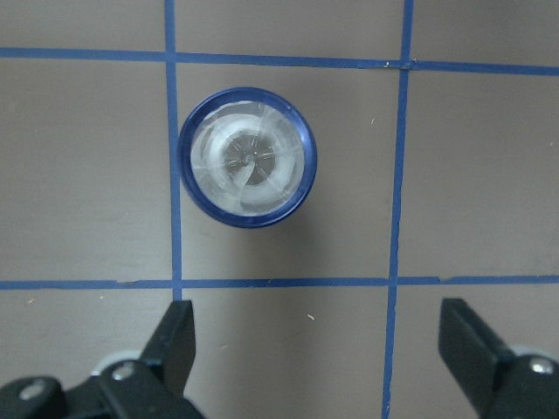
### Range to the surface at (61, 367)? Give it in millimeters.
444

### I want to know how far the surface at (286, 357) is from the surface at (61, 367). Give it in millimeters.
246

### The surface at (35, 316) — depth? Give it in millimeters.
434

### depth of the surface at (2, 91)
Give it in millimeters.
401

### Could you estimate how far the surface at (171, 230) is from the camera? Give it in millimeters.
433

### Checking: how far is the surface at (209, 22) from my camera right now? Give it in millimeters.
409

